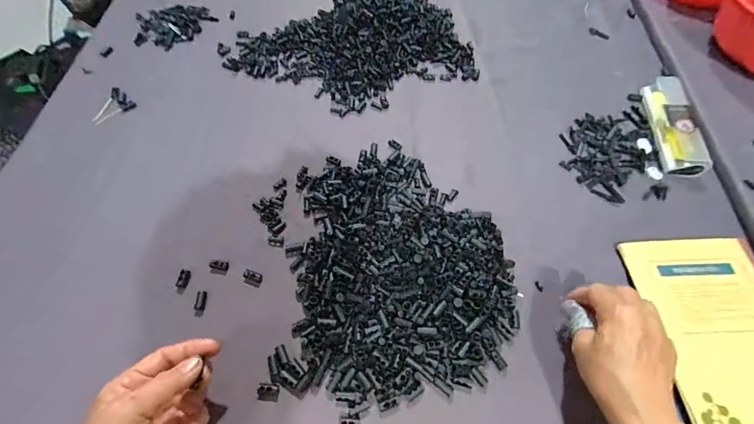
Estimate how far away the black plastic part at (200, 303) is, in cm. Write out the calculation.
Opposite edges: (204, 290), (197, 316)
Physical size ≈ 2.6 cm
Size in pixels = √((204 - 197)² + (316 - 290)²) = 27 px
Focal length ≈ 380 px
Distance = focal length × physical size / size in pixels = 380 × 2.6 / 27 = 36.6 cm
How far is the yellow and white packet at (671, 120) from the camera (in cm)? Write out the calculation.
Opposite edges: (657, 76), (694, 176)
Physical size ≈ 14.3 cm
Size in pixels = √((694 - 657)² + (176 - 76)²) = 107 px
Distance = focal length × physical size / size in pixels = 380 × 14.3 / 107 = 50.8 cm
